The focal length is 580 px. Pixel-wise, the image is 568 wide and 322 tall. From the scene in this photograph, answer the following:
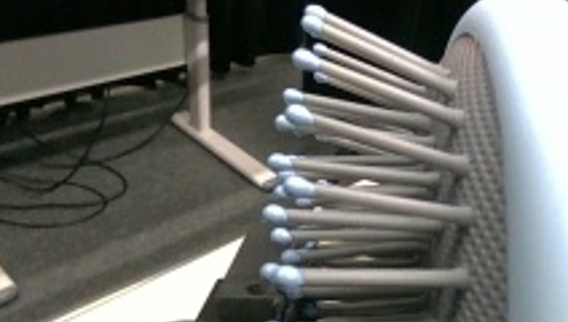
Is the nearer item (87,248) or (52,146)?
(87,248)

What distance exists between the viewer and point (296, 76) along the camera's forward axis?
92.05 inches

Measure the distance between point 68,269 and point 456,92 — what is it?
1.407 metres

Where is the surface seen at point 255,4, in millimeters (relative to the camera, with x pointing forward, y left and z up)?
(2175, 91, 560)

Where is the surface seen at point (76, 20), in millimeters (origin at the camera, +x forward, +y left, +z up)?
(1660, 537, 367)

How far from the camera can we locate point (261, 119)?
6.642 feet

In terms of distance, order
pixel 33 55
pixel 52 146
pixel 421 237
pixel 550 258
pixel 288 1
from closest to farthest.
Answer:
pixel 550 258, pixel 421 237, pixel 33 55, pixel 52 146, pixel 288 1

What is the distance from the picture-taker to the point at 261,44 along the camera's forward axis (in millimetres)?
2281

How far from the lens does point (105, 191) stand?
162.9 centimetres

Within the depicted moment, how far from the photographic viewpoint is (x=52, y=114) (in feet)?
6.439

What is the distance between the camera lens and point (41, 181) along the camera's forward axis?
165.9 cm

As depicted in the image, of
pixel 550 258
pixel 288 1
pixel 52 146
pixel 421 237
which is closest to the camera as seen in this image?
pixel 550 258

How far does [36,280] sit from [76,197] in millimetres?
311

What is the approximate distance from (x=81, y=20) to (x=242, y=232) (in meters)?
0.714

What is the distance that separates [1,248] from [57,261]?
0.461 ft

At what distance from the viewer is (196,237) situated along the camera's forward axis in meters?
1.489

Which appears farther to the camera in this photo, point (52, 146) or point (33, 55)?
point (52, 146)

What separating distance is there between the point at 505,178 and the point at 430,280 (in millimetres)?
17

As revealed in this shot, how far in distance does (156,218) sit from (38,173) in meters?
0.384

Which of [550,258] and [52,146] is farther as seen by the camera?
[52,146]

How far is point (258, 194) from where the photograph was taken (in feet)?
5.438

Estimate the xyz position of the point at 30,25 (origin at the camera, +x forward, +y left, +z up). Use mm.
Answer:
(1603, 628, 337)

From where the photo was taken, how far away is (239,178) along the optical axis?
1.720 metres
